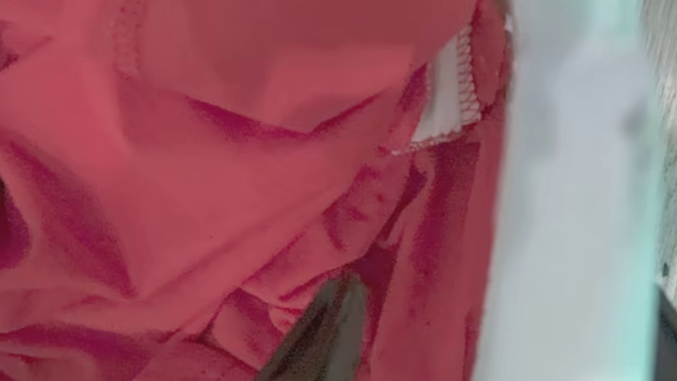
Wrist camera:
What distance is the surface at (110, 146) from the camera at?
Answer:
Approximately 14.0 cm.
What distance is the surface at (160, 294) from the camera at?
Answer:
Approximately 15.9 cm.
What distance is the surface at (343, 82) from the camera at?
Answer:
Approximately 12.3 cm.
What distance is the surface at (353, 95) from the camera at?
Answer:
Approximately 12.4 cm.
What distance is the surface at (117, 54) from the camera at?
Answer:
Approximately 12.5 cm.
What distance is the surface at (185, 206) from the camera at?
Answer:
Approximately 14.3 cm.
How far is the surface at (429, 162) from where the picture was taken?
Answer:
Approximately 16.4 cm.
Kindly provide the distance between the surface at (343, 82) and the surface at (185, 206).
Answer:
Approximately 4.5 cm.
